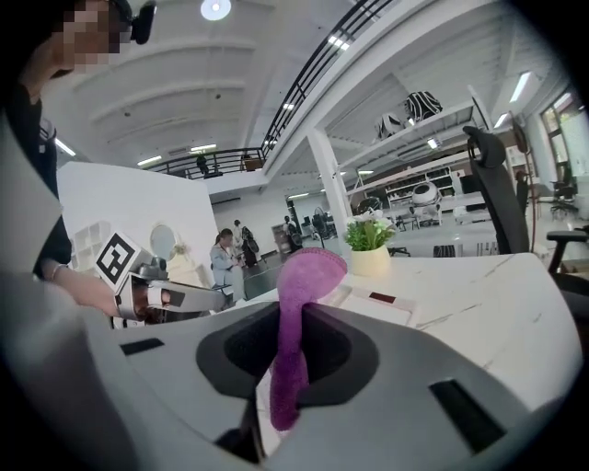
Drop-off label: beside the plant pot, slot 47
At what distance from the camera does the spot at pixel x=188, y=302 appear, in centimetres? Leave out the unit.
14
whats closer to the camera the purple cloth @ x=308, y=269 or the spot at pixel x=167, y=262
purple cloth @ x=308, y=269
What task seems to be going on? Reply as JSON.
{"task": "holding a soft item in a gripper above a table"}
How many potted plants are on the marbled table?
There is one potted plant on the table.
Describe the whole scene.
A gripper holds a soft purple item over a white marbled table with a potted plant on it. On the left, a person in dark clothing holds another device with a black and white square marker. Behind them is a large, bright indoor space with a railed upper level, shelves, chairs and several people in the distance.
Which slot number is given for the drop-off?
Slot 47
